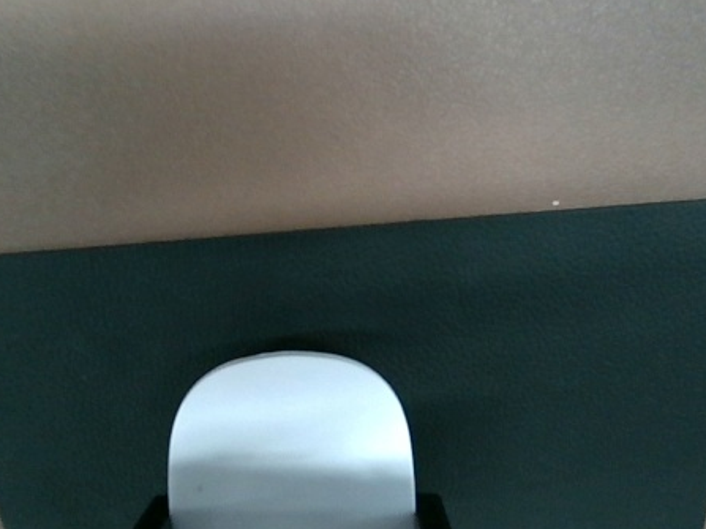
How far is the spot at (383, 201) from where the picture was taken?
The camera is 14.4 centimeters from the spot at (383, 201).

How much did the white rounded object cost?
Can't tell from the photo.

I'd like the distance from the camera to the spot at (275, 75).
Somewhere near 13.3 centimeters.

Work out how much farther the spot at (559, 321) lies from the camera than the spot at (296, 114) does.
Roughly 2.3 centimeters.

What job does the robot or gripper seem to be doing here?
Unclear, perhaps handling a white rounded object.

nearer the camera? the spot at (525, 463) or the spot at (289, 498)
The spot at (289, 498), I think.

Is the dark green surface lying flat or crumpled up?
It looks flat.

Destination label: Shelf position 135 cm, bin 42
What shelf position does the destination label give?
The label gives a shelf position of 135 cm.

